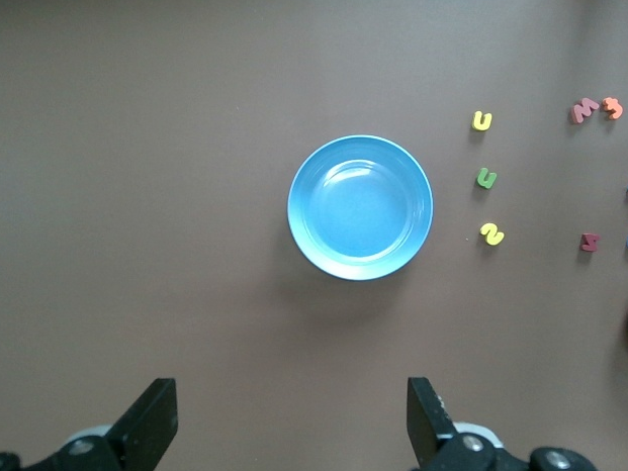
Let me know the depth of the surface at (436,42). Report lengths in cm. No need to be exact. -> approx. 53 cm
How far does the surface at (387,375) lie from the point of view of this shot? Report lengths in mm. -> approx. 582 mm
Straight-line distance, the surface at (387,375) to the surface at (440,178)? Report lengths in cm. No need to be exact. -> approx. 30 cm
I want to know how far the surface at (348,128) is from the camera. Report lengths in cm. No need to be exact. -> approx. 55 cm
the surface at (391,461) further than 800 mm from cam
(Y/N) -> N
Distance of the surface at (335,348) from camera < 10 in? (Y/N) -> N
